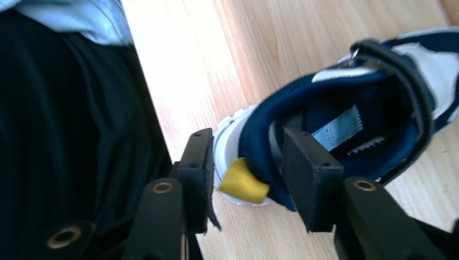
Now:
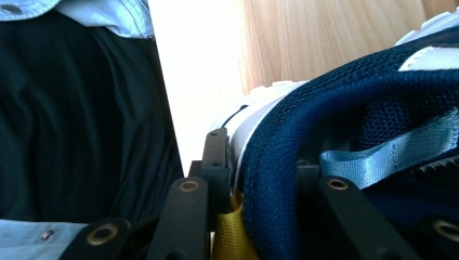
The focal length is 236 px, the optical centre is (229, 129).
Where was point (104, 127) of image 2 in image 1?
[75, 142]
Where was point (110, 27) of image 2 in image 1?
[85, 33]
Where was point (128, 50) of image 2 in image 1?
[106, 57]
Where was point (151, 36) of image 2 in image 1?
[130, 40]
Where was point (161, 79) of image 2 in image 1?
[145, 87]
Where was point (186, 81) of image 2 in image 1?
[174, 80]
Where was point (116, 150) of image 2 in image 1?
[90, 171]
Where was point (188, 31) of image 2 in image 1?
[174, 25]
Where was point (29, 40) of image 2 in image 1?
out of view
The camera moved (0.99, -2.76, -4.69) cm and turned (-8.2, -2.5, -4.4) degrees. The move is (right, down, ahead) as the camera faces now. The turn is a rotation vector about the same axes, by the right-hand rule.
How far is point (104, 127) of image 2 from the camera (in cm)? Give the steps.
Match in image 1: (75, 142)
Lens distortion: small
Corrected for the turn = (75, 142) rotated by (8.2, 2.5, 4.4) degrees = (89, 97)
Disparity in y = 97 - 127 = -30 px
Pixels from centre = 97 - 129 = -32 px
Depth = (focal length * move down - pixels from centre * move ahead) / disparity = (236 * (-2.76) - (-32) * (-4.69)) / (-30) = (-651.36 - 150.08) / (-30) = -801.44 / (-30) = 26.7 cm
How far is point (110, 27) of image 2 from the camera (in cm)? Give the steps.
Match in image 1: (85, 33)
Lens distortion: small
Corrected for the turn = (85, 33) rotated by (8.2, 2.5, 4.4) degrees = (98, -17)
Disparity in y = -17 - 27 = -44 px
Pixels from centre = -17 - 129 = -146 px
Depth = (focal length * move down - pixels from centre * move ahead) / disparity = (236 * (-2.76) - (-146) * (-4.69)) / (-44) = (-651.36 - 684.74) / (-44) = -1336.1 / (-44) = 30.4 cm
